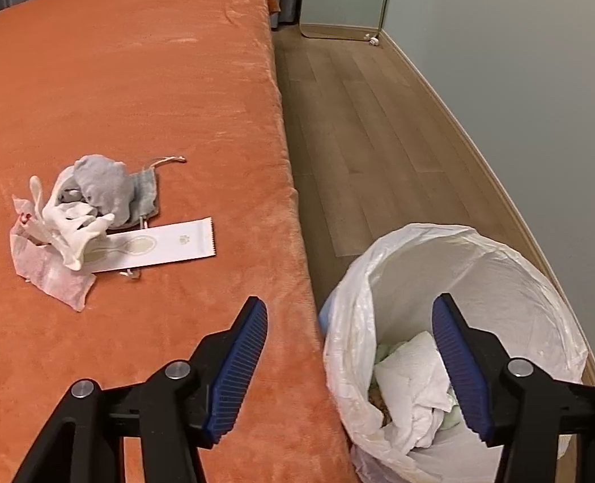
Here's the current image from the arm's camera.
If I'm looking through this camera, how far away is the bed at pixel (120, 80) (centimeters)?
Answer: Approximately 50.4 cm
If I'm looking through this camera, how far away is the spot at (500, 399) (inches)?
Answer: Approximately 2.6 in
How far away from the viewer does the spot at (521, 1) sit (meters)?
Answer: Approximately 0.749 m
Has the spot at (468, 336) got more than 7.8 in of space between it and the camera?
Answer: No
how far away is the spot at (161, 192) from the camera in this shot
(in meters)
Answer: Approximately 0.365 m
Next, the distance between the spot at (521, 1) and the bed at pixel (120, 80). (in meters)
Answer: Approximately 1.157 m
